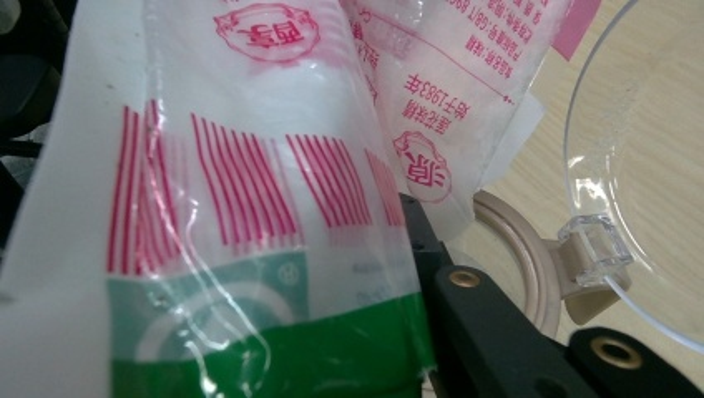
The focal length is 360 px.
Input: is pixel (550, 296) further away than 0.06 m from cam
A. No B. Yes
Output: B. Yes
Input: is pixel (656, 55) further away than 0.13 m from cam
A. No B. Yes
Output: B. Yes
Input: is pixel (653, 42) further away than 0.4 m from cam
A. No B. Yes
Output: A. No
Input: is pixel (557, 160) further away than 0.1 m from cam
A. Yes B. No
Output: A. Yes
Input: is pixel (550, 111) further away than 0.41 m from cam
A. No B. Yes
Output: A. No
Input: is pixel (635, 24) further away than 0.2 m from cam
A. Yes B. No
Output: A. Yes
